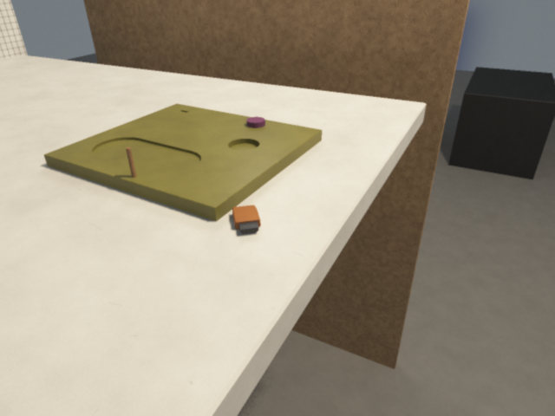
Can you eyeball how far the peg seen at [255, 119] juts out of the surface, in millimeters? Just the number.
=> 6
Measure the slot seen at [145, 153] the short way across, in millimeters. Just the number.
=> 54
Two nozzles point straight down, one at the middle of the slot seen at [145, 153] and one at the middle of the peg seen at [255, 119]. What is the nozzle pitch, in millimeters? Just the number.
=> 135
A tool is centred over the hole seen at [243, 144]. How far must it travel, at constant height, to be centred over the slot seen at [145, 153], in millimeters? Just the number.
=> 100
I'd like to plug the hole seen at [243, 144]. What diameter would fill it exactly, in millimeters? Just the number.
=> 33
